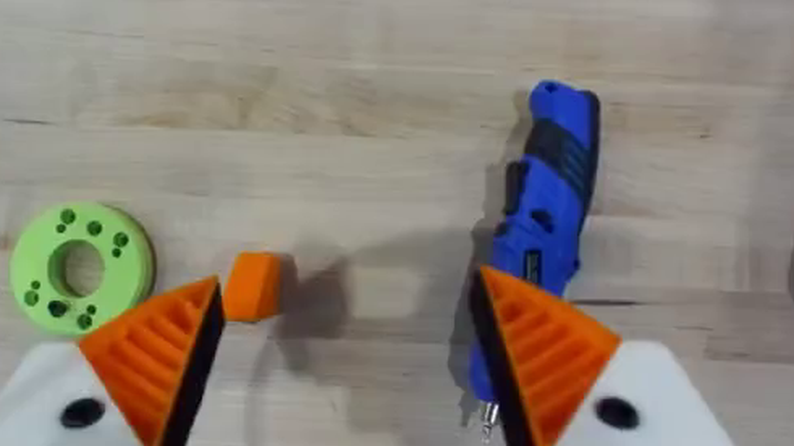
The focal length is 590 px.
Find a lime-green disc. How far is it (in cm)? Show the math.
Position in the image: (89, 223)
Edge pixels: (16, 300), (141, 229)
Size in the image = √((141 − 16)² + (300 − 229)²) = 144 px
Physical size ≈ 9.2 cm
Distance from the camera = focal length × physical size / size in the image = 590 × 9.2 / 144 = 37.7 cm
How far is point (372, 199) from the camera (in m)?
0.400
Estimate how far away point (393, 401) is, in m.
0.392
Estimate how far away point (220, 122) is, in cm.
40.6
